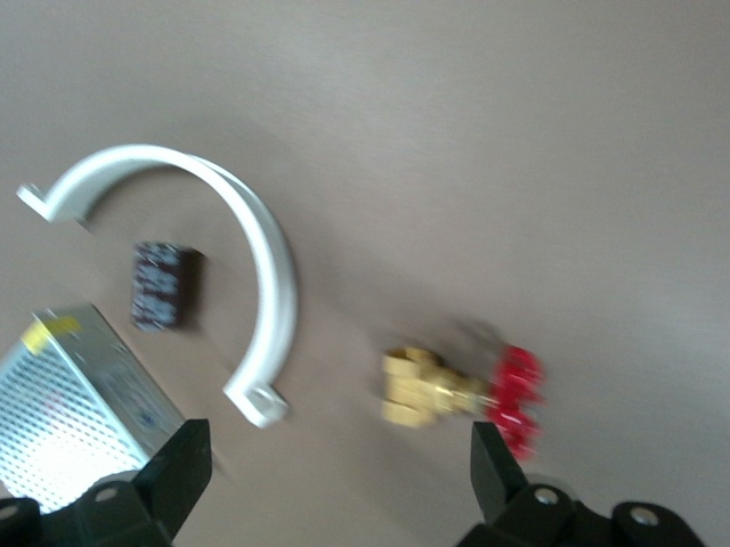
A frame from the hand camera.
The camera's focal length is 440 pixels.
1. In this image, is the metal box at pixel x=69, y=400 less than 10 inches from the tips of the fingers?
Yes
